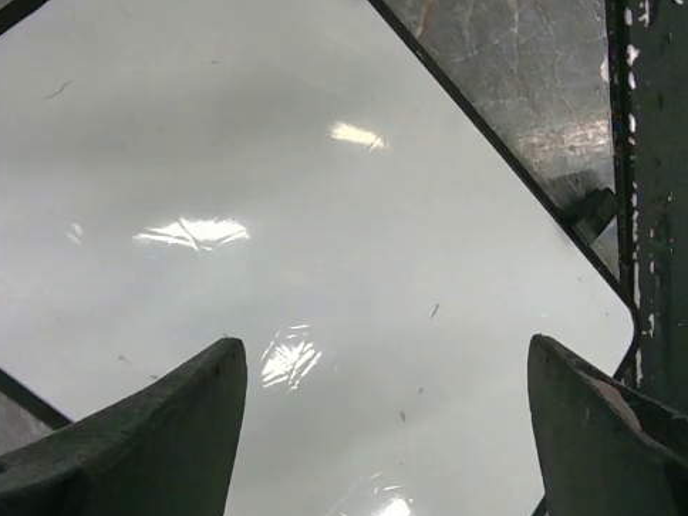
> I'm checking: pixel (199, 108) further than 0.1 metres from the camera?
yep
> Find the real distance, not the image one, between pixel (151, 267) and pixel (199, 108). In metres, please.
approx. 0.062 metres
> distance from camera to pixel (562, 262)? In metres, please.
approx. 0.299 metres
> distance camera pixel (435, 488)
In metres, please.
approx. 0.259 metres
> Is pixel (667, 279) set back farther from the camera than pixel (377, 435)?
yep
